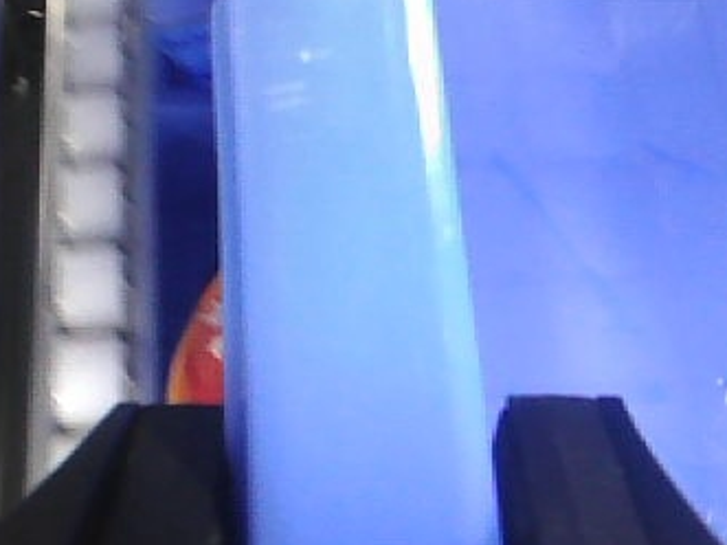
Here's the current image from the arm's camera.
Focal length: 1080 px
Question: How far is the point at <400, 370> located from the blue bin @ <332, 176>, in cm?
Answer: 1.8 centimeters

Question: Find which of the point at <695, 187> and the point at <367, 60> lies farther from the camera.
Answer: the point at <695, 187>

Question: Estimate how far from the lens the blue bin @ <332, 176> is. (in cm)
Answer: 9.7 centimeters

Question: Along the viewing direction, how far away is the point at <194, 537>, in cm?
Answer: 8.8 centimeters

